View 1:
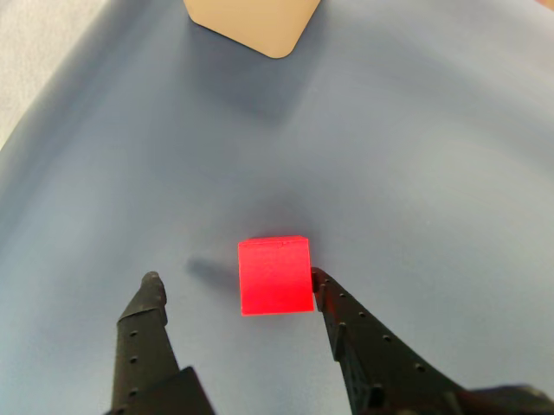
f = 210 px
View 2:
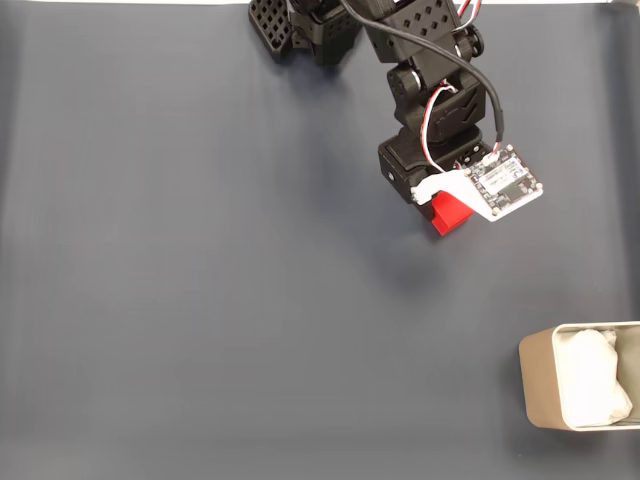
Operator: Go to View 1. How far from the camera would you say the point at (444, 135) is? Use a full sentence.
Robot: The camera sees the point at (444, 135) at a depth of 147 mm.
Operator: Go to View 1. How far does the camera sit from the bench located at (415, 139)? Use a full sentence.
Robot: The camera's distance to the bench located at (415, 139) comes out to 147 mm.
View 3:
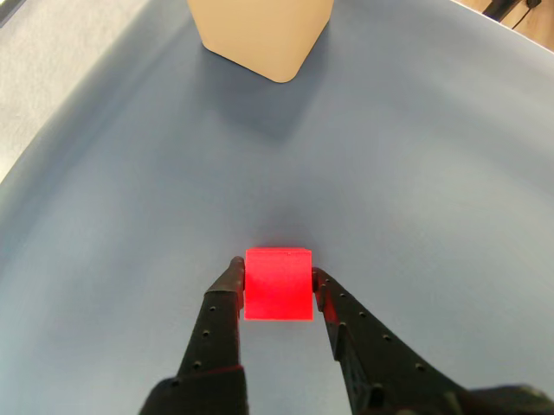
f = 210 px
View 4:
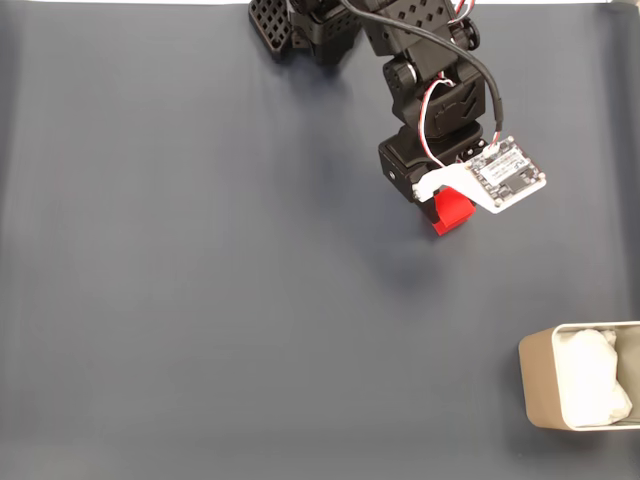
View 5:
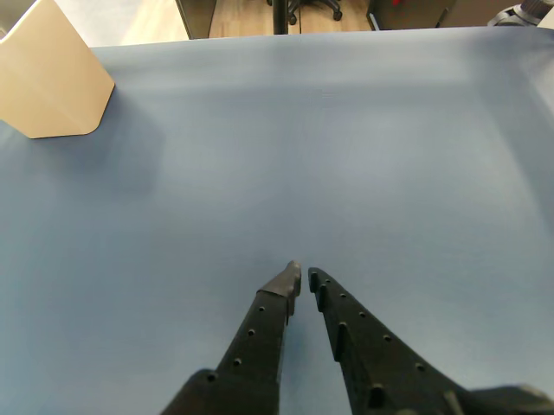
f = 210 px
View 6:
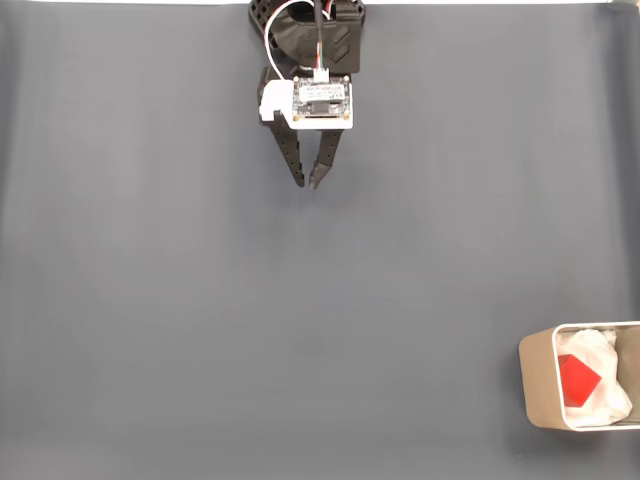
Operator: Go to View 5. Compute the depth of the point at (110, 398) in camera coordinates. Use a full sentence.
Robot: In camera coordinates, the point at (110, 398) has a depth of 135 mm.
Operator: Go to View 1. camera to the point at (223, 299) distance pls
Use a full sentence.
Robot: The distance between the lens and the point at (223, 299) is 143 mm.
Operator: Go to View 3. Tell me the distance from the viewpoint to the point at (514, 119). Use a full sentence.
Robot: The distance from the camera to the point at (514, 119) is 169 mm.
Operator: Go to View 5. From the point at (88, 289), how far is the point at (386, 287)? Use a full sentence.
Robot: The point at (88, 289) and the point at (386, 287) sit about 223 mm from each other.
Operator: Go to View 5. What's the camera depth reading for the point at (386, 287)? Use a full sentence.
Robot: The point at (386, 287) sits 152 mm from the camera.
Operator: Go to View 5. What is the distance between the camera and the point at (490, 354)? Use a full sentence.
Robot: The distance between the lens and the point at (490, 354) is 134 mm.
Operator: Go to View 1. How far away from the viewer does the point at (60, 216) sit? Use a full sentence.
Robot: Looking through the camera, the point at (60, 216) is about 139 mm away.
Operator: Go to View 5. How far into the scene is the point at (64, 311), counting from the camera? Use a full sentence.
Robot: Along the camera's viewing axis, the point at (64, 311) is 157 mm out.
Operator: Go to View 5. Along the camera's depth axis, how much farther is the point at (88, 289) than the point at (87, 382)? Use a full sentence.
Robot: The additional distance from the camera to the point at (88, 289), beyond the point at (87, 382), is 24 mm.
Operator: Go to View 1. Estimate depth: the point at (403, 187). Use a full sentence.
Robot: In camera coordinates, the point at (403, 187) has a depth of 146 mm.
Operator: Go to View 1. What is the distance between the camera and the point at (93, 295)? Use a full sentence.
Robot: The point at (93, 295) appears at a camera distance of 140 mm.
